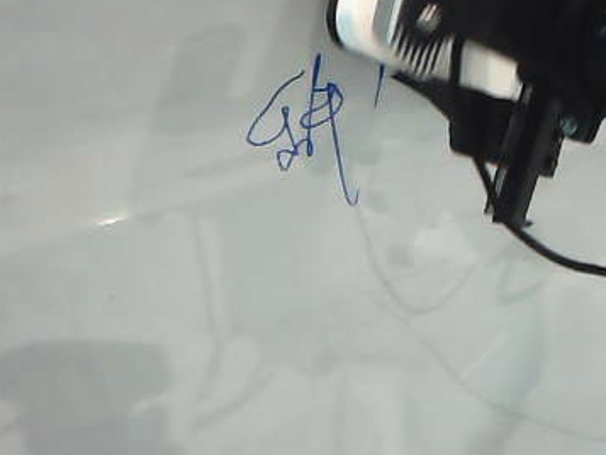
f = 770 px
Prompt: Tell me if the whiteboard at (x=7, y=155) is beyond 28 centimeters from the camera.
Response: Yes.

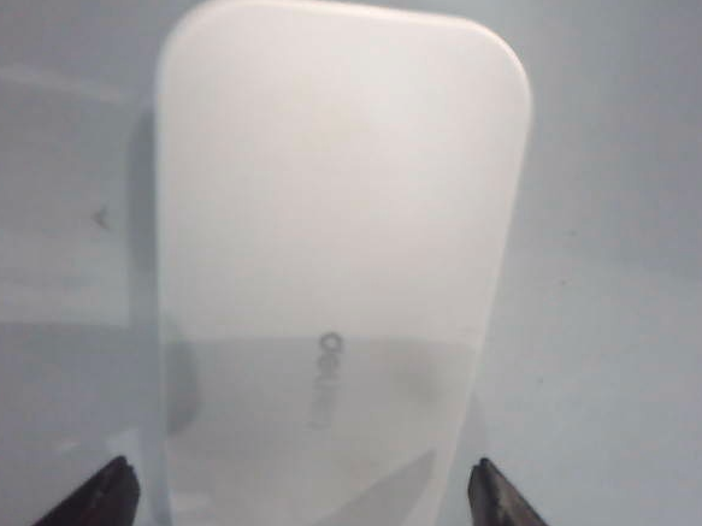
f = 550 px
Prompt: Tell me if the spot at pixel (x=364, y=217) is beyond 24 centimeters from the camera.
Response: No.

